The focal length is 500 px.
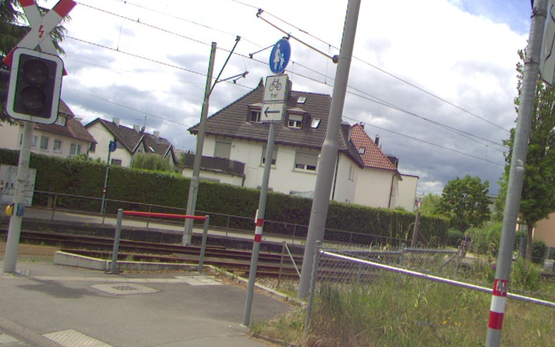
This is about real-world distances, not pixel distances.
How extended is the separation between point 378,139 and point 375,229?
31.6 meters

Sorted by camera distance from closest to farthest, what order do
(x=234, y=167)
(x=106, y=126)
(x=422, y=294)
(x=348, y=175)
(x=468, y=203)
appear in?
(x=422, y=294)
(x=234, y=167)
(x=348, y=175)
(x=468, y=203)
(x=106, y=126)

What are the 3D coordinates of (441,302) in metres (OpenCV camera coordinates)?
(2.13, 1.62, 6.24)

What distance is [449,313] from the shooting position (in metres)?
6.05

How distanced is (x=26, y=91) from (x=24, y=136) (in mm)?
48203

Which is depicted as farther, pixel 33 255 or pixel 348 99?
pixel 33 255

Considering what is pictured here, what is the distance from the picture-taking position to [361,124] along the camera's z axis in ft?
196

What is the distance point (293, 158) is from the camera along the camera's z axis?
3791 centimetres

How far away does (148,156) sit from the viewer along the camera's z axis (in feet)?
224

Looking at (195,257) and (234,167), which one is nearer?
(195,257)

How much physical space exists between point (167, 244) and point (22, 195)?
5765 millimetres

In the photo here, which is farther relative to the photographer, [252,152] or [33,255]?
[252,152]

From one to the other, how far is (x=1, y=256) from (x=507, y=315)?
9.61 metres

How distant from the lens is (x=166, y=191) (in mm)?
23164

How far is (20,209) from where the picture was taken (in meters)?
20.0

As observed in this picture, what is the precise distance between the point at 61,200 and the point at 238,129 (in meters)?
19.0

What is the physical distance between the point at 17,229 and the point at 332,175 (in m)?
11.9

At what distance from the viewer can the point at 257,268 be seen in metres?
15.4

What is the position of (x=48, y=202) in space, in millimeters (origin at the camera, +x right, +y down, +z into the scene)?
(-8798, 1176, 21529)

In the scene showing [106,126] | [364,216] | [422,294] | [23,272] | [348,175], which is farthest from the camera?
[106,126]

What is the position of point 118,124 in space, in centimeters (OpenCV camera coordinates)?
(-2100, -611, 7363)

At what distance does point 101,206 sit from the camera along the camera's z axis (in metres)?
22.3

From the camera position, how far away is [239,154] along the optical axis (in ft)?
129
